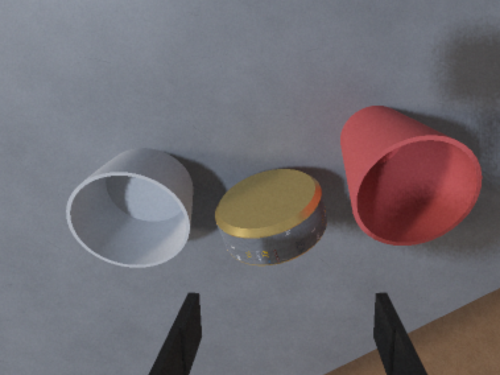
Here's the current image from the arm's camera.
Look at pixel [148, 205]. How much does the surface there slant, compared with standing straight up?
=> approx. 90 degrees
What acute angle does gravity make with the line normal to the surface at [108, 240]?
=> approx. 84 degrees
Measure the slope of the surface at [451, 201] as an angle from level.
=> approx. 82 degrees
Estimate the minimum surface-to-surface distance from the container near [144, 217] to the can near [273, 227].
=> approx. 1.9 centimetres
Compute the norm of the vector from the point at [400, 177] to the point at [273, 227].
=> approx. 11.8 centimetres
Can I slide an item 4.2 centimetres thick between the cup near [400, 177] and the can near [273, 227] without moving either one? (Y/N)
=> N
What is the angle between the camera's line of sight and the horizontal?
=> approx. 58 degrees
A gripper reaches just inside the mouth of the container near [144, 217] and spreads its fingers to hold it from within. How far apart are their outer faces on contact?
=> approx. 8.4 centimetres
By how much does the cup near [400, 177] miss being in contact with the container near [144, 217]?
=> approx. 12.1 centimetres
